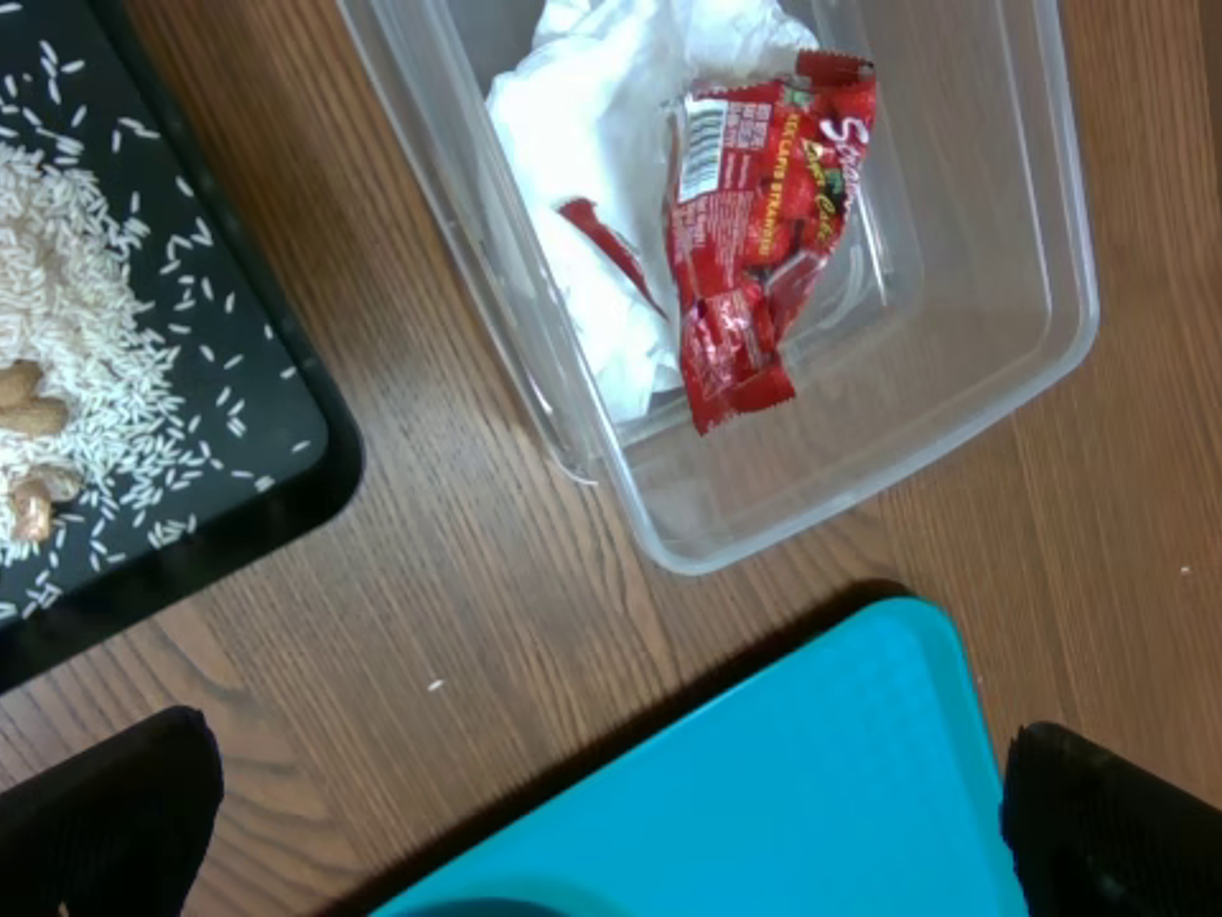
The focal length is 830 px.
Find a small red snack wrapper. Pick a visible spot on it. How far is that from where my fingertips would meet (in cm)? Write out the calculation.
Where the fingertips would meet: at (607, 754), depth ≈ 9.5 cm
Small red snack wrapper: at (772, 138), depth ≈ 26.7 cm
Ahead = object depth − fingertip depth = 26.7 − 9.5 = 17.2 cm
Right of the fingertips ≈ 5.2 cm
Down from the fingertips ≈ -13.8 cm
Straight-line distance = √(ahead² + right² + down²) = √(17.2² + 5.2² + (-13.8)²) = 22.7 cm
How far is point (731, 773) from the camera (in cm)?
40.5
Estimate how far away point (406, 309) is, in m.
0.30
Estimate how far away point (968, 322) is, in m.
0.34
